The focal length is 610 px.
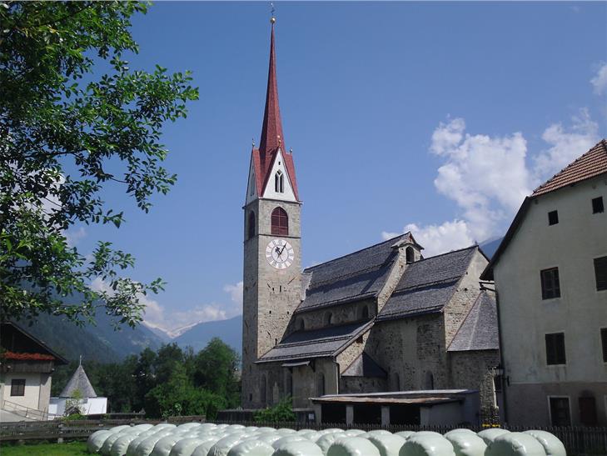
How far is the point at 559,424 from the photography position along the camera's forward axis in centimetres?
2366

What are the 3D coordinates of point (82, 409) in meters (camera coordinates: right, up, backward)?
(-23.06, -18.97, -63.45)

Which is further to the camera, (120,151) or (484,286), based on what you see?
(484,286)

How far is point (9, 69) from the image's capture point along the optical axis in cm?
1111

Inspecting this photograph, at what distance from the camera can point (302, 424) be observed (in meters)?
31.2

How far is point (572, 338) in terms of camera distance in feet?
78.1

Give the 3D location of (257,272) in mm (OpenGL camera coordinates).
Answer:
(-4064, -3918, -53903)

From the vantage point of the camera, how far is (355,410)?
3181 centimetres

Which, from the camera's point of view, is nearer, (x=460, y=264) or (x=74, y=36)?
(x=74, y=36)

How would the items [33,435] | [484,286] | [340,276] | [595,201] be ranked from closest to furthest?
[595,201]
[33,435]
[484,286]
[340,276]

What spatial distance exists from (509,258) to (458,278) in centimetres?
1162

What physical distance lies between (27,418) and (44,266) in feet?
104

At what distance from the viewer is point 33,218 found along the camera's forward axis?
11270 millimetres

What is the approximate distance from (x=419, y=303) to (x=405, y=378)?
4950 mm

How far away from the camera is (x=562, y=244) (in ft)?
82.0

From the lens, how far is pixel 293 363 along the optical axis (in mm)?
45281

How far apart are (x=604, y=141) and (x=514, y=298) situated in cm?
773

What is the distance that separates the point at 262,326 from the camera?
52.8m

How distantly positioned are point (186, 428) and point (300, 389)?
20051mm

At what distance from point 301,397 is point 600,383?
25728mm

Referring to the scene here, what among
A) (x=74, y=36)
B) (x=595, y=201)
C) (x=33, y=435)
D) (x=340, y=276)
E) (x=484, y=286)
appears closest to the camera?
(x=74, y=36)

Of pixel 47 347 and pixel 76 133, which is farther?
pixel 47 347

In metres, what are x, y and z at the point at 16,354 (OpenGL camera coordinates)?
(-18.56, -8.18, -39.24)
